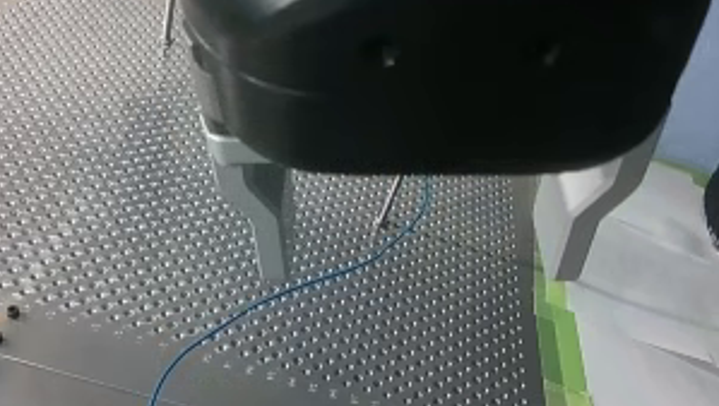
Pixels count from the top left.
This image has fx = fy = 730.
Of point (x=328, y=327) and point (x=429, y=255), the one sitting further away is point (x=429, y=255).
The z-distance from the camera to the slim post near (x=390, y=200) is 0.857 m.
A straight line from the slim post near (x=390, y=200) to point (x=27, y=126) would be 0.415 m long.
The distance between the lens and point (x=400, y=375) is 0.704 m.
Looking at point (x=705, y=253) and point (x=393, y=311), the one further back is point (x=705, y=253).
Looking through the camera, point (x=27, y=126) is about 0.821 m away.
